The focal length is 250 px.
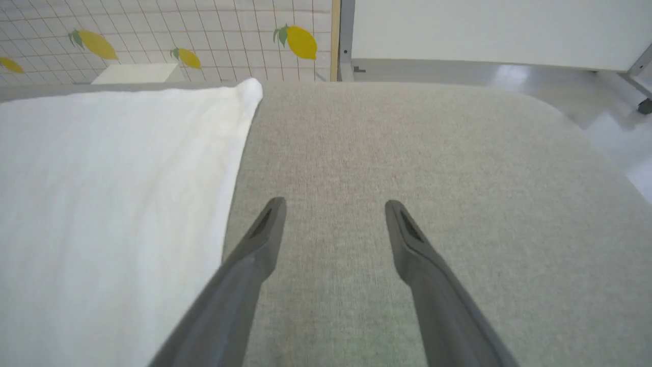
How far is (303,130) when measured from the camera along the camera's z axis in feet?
0.723

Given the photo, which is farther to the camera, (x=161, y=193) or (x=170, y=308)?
(x=161, y=193)

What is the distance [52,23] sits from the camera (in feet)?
2.095

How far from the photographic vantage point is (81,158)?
18.9 cm

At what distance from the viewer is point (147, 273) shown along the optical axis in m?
0.135

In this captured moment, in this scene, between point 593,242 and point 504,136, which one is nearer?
point 593,242

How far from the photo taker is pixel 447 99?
27.2 centimetres

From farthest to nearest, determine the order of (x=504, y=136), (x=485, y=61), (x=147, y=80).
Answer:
1. (x=485, y=61)
2. (x=147, y=80)
3. (x=504, y=136)

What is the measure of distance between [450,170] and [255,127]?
166 mm

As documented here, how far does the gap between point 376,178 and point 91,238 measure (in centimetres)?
18.8

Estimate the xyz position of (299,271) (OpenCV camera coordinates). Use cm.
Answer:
(-1.4, 5.0, 14.1)

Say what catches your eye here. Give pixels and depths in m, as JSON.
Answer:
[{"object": "white cloth", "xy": [102, 203], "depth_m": 0.163}]

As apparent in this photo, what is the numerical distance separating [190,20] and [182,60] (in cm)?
12.9

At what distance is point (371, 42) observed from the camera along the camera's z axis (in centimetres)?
85.8

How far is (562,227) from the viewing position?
0.172 metres

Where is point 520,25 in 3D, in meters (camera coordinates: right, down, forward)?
(0.656, -0.530, 0.810)

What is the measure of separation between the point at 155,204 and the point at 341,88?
20.8 centimetres

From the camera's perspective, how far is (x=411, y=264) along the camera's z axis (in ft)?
0.262
